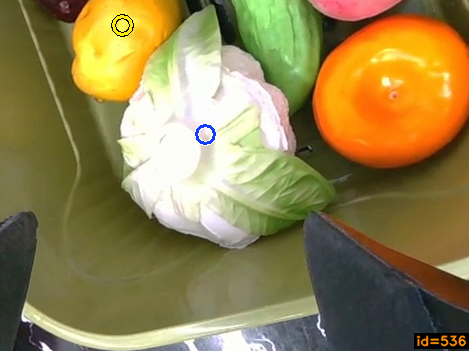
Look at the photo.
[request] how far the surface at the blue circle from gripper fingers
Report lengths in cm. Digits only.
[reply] 10.8
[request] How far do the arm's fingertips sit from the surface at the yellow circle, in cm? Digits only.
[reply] 16.9
